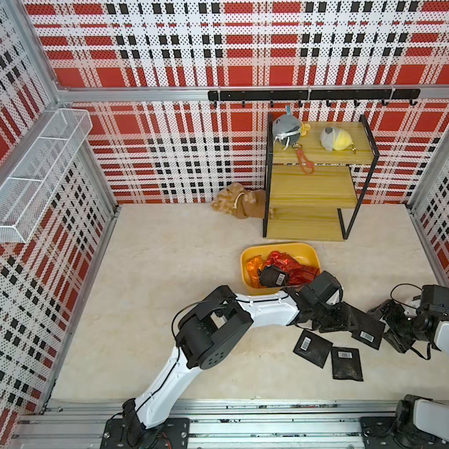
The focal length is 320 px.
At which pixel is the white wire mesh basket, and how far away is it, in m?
(13, 215), 0.697 m
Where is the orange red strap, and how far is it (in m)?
(308, 167), 0.861 m
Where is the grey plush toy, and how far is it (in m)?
(287, 128), 0.867 m
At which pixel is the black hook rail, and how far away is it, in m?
(215, 94), 0.898 m
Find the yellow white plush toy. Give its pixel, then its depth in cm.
(332, 138), 86.6 cm
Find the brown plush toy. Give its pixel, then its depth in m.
(243, 203), 1.111 m
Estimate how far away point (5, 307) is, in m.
0.738
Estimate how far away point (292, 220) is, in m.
1.189
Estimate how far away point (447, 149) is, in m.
1.041
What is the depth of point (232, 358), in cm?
86.8
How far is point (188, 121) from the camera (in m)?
1.014
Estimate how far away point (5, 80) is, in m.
0.749
